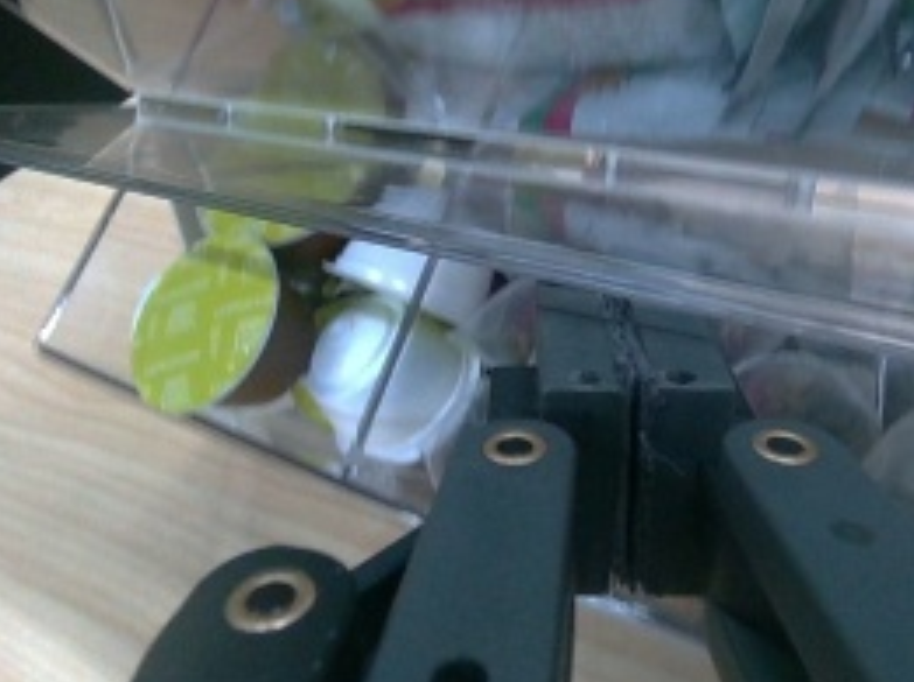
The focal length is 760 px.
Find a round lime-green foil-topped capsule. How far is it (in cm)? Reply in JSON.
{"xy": [208, 309], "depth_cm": 21.0}
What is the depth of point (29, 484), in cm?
30.2
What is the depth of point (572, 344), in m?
0.089
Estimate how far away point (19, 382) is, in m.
0.351
